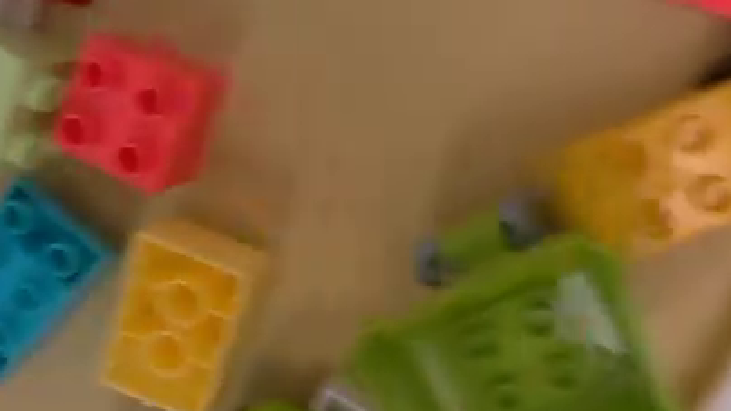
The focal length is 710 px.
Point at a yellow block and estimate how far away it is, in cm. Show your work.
Pixel: (190, 277)
Endpoints: (144, 400), (207, 230)
Size in the image = √((207 − 144)² + (400 − 230)²) = 181 px
Physical size ≈ 5.2 cm
Depth = focal length × physical size / size in the image = 710 × 5.2 / 181 = 20.4 cm
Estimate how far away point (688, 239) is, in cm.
19.6
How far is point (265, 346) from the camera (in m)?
0.22
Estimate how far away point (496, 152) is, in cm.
19.7
